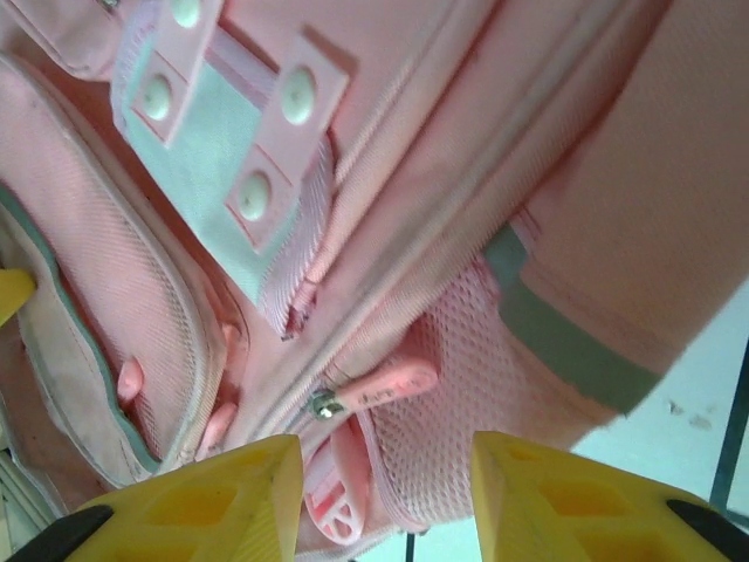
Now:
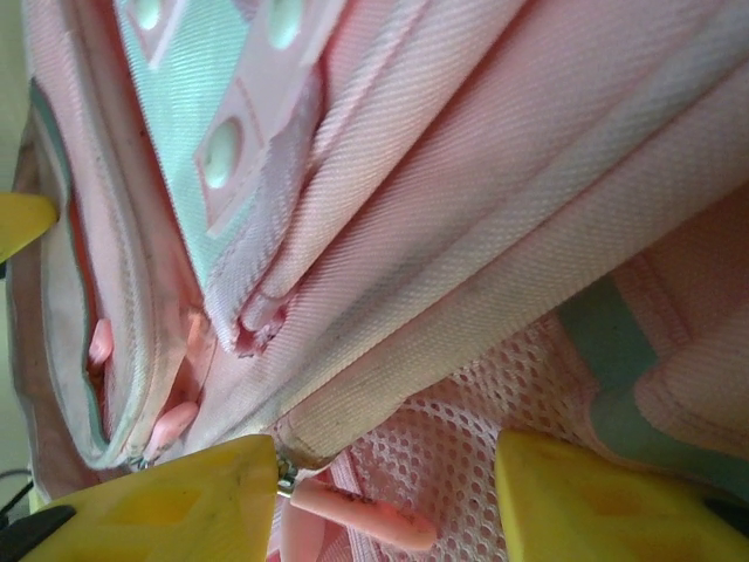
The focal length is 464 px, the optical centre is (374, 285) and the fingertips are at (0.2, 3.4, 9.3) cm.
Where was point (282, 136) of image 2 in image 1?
[313, 173]
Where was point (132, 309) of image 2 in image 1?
[185, 328]
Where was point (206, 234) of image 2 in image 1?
[252, 253]
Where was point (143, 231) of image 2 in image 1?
[180, 269]
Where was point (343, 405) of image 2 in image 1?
[374, 336]
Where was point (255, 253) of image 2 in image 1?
[305, 251]
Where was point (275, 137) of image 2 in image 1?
[306, 176]
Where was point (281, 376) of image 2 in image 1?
[325, 333]
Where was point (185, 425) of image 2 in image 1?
[228, 422]
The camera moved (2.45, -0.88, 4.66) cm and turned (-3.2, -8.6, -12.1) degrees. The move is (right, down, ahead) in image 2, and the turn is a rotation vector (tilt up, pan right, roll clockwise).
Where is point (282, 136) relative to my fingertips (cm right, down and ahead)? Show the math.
In image 1: (313, 173)
Lens distortion: small
Without the rotation = (313, 173) rotated by (3.2, 8.6, 12.1) degrees = (410, 143)
Parallax in x = 410 − 282 = 128 px
Pixels from centre = 410 − 374 = 36 px
Depth = (focal length × move right − pixels from centre × move ahead) / parallax = (464 × 2.45 − 36 × 4.66) / 128 = (1136.8 − 167.76) / 128 = 969.04 / 128 = 7.6 cm
Right of the camera = (x − centre x) × depth / focal length = (282 − 374) × 7.6 / 464 = -1.5 cm
Down from the camera = (y − centre y) × depth / focal length = (136 − 285) × 7.6 / 464 = -2.4 cm
Offset = (right, down, depth) − fingertips = (-1.5, -2.4, 7.6) − (0.2, 3.4, 9.3) = (-1.7, -5.8, -1.7) cm
If I closed now, would that point be between the fingertips? no
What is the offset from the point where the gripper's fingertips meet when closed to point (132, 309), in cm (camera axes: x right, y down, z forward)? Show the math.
In image 1: (185, 328)
Lens distortion: small
Without the rotation = (185, 328) rotated by (3.2, 8.6, 12.1) degrees = (260, 269)
Parallax in x = 260 − 132 = 128 px
Pixels from centre = 260 − 374 = -114 px
Depth = (focal length × move right − pixels from centre × move ahead) / parallax = (464 × 2.45 − (-114) × 4.66) / 128 = (1136.8 − (-531.24)) / 128 = 1668.04 / 128 = 13.0 cm
Right of the camera = (x − centre x) × depth / focal length = (132 − 374) × 13.0 / 464 = -6.8 cm
Down from the camera = (y − centre y) × depth / focal length = (309 − 285) × 13.0 / 464 = 0.7 cm
Offset = (right, down, depth) − fingertips = (-6.8, 0.7, 13.0) − (0.2, 3.4, 9.3) = (-7.0, -2.7, 3.7) cm
If I closed now, would that point be between the fingertips? no
